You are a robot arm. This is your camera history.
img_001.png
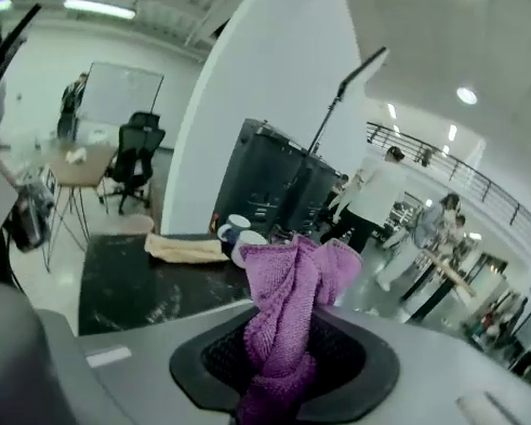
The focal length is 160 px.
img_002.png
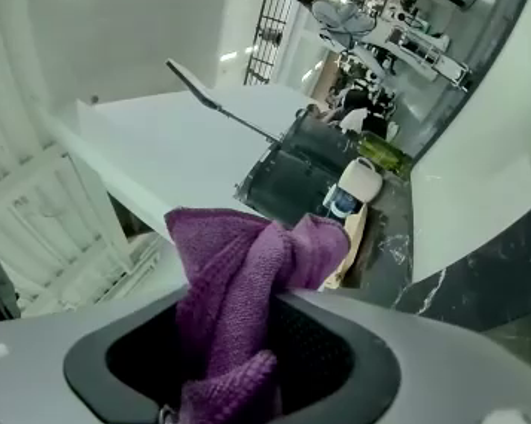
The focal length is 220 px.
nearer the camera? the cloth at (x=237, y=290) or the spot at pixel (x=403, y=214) The cloth at (x=237, y=290).
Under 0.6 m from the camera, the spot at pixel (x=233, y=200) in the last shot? No.
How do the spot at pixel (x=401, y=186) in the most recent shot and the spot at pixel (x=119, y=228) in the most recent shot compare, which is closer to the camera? The spot at pixel (x=401, y=186) in the most recent shot.
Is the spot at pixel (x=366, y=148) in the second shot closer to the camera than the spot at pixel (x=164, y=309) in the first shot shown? No.
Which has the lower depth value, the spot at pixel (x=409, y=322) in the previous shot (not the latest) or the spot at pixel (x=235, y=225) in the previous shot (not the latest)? The spot at pixel (x=235, y=225) in the previous shot (not the latest).
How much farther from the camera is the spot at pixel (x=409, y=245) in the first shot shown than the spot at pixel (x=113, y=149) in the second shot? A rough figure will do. 0.6 m.
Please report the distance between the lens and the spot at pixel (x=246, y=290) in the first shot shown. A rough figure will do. 0.4 m.
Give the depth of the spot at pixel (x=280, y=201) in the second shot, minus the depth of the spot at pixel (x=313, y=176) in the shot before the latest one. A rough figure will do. -0.3 m.
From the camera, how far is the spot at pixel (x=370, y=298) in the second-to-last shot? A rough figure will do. 1.5 m.
